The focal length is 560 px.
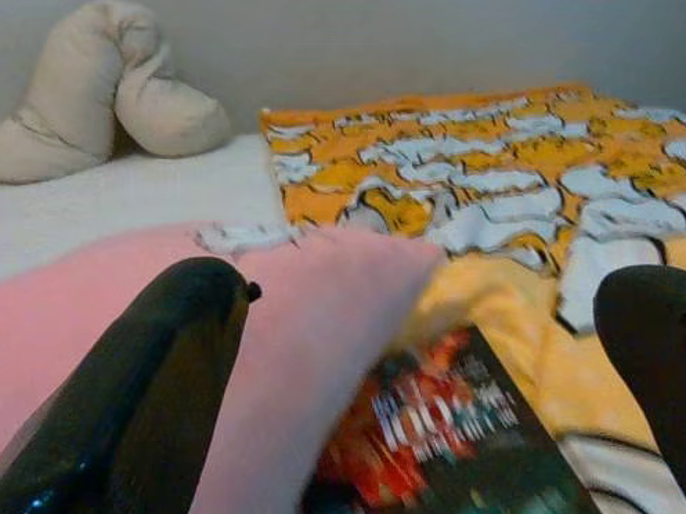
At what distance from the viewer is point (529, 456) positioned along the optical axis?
0.984 feet

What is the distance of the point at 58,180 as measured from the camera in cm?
105.2

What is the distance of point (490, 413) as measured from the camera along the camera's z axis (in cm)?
33.1

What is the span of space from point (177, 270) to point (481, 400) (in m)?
0.281

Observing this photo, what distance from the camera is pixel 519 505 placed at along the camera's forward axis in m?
0.278

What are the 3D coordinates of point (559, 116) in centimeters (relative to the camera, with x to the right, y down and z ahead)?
(41.2, -26.7, 103.9)

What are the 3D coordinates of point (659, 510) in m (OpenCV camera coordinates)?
(0.153, 0.122, 0.267)

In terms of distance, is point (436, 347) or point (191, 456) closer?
point (191, 456)

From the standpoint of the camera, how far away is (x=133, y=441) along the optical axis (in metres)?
0.064

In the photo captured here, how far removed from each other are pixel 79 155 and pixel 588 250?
3.179ft

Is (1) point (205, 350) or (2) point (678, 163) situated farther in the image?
(2) point (678, 163)

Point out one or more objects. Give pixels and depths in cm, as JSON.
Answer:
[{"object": "dark glossy book", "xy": [470, 476], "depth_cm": 30.0}]

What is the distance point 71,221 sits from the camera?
0.824m

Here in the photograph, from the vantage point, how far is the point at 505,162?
834 millimetres

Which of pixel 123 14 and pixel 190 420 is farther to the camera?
pixel 123 14

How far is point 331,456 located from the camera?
1.112 feet

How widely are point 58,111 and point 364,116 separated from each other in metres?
0.587

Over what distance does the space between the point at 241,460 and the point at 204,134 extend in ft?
3.109
